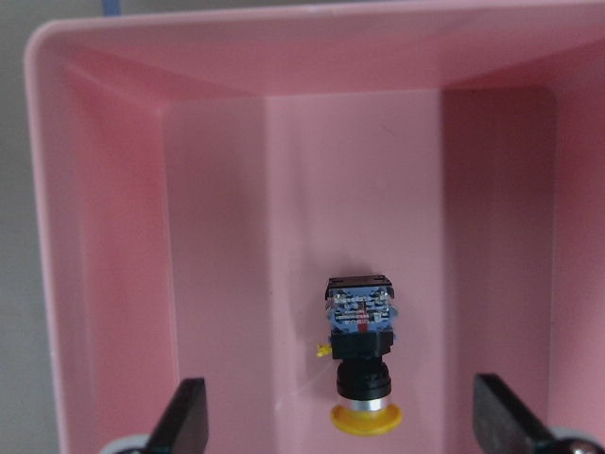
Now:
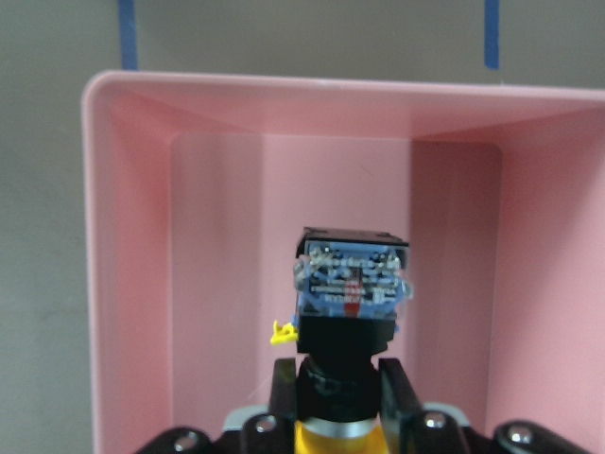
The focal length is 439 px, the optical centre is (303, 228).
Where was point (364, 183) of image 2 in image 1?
[387, 147]
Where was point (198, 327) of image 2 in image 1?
[205, 322]
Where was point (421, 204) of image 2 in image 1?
[457, 169]
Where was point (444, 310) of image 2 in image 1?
[492, 294]
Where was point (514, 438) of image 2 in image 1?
on the gripper
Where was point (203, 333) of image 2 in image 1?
[211, 328]
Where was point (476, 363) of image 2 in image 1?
[534, 356]
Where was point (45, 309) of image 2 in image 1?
[42, 307]
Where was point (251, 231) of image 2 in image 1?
[258, 210]
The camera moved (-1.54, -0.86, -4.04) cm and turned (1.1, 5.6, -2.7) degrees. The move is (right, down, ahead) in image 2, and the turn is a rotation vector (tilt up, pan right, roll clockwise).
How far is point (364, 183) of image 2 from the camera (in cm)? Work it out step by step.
Same point in image 1: (387, 147)
Lens distortion: small
With the camera's turn undone = (387, 147) rotated by (-1.1, -5.6, 2.7) degrees = (346, 160)
Disparity in y = 160 − 183 = -23 px
Pixels from centre = 160 − 228 = -68 px
Depth = (focal length × move down − pixels from centre × move ahead) / disparity = (439 × (-0.86) − (-68) × (-4.04)) / (-23) = (-377.54 − 274.72) / (-23) = -652.26 / (-23) = 28.4 cm
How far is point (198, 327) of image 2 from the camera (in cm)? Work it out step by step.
Same point in image 1: (205, 322)
Lens distortion: small
With the camera's turn undone = (205, 322) rotated by (-1.1, -5.6, 2.7) degrees = (154, 328)
Disparity in x = 154 − 198 = -44 px
Pixels from centre = 154 − 303 = -149 px
Depth = (focal length × move right − pixels from centre × move ahead) / disparity = (439 × (-1.54) − (-149) × (-4.04)) / (-44) = (-676.06 − 601.96) / (-44) = -1278.02 / (-44) = 29.0 cm
